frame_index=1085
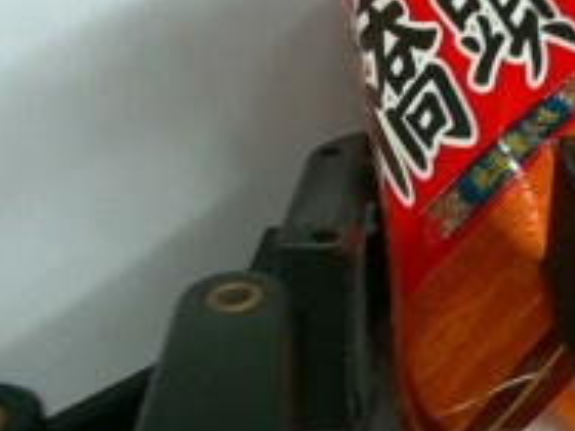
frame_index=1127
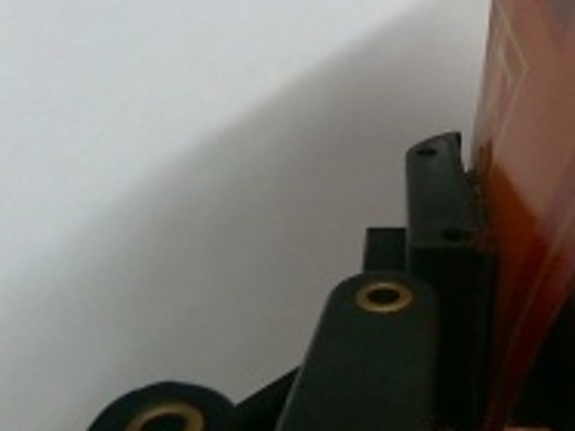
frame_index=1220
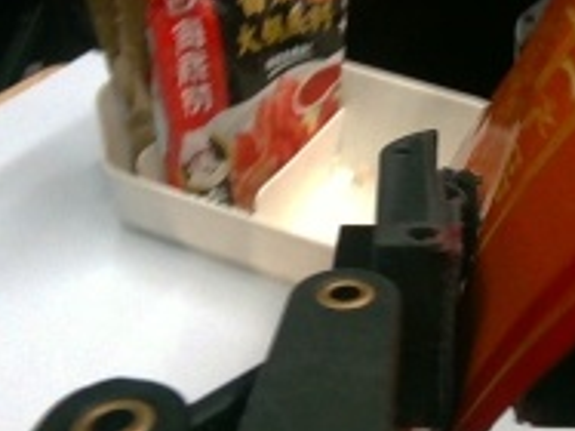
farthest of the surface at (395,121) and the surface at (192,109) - the surface at (395,121)
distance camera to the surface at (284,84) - 0.43 metres
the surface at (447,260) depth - 0.08 metres
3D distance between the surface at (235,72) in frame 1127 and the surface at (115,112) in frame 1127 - 0.04 metres
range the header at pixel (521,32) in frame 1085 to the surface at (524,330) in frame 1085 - 0.05 metres
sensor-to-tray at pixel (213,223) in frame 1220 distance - 0.41 metres
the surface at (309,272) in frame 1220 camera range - 0.41 metres
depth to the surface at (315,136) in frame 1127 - 0.24 metres
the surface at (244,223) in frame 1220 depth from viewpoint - 0.40 metres
